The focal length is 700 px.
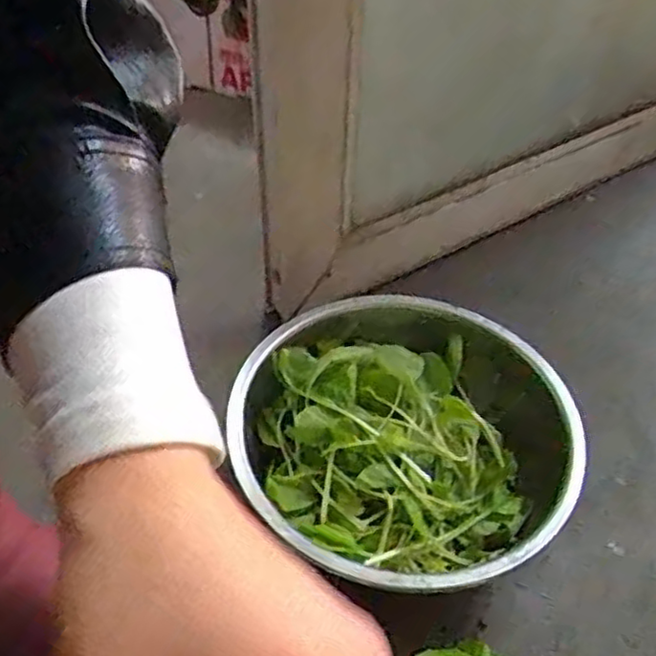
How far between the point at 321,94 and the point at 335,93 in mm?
25

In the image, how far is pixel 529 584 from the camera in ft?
1.741

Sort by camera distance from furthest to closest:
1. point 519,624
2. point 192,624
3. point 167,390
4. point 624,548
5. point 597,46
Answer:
1. point 597,46
2. point 624,548
3. point 519,624
4. point 167,390
5. point 192,624

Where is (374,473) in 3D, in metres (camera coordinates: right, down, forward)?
(0.033, 0.104, 0.500)

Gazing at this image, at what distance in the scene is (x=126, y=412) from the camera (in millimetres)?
197

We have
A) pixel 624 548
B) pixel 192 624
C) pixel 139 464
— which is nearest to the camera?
pixel 192 624

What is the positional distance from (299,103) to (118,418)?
0.516 meters

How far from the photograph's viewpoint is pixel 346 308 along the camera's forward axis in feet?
1.961

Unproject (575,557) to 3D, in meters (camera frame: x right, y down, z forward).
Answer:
(0.193, 0.179, 0.547)

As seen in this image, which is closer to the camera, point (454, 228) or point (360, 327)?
point (360, 327)

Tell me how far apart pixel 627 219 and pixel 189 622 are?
76.6cm

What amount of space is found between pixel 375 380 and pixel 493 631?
200mm

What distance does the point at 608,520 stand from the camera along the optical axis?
569 millimetres

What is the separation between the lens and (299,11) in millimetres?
594

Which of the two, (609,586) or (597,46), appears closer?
(609,586)

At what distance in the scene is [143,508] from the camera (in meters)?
0.189

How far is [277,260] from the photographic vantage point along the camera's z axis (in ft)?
2.110

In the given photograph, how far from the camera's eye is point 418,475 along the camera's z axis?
50.4 cm

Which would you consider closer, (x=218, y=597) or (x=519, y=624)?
(x=218, y=597)

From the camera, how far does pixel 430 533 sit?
19.81 inches

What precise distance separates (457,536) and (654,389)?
0.261 m

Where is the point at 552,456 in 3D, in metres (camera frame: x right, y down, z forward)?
(0.195, 0.112, 0.609)

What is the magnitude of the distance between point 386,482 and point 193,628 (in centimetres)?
33.7
